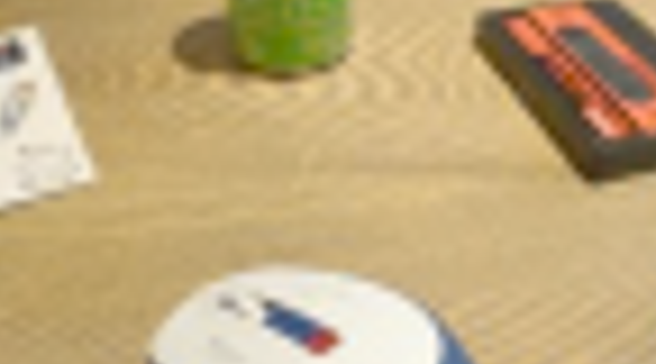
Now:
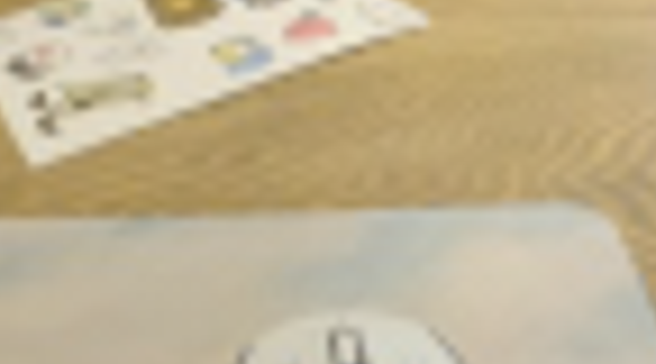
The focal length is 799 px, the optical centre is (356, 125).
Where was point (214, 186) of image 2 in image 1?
out of view
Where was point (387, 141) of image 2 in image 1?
out of view
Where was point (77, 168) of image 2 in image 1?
out of view
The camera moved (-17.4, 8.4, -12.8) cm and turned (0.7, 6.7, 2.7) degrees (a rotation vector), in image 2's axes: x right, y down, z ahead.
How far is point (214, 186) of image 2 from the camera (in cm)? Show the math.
In image 1: out of view, so can't triangulate
Depth ≈ 30.2 cm
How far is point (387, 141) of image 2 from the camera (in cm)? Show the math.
In image 1: out of view, so can't triangulate
Depth ≈ 32.8 cm
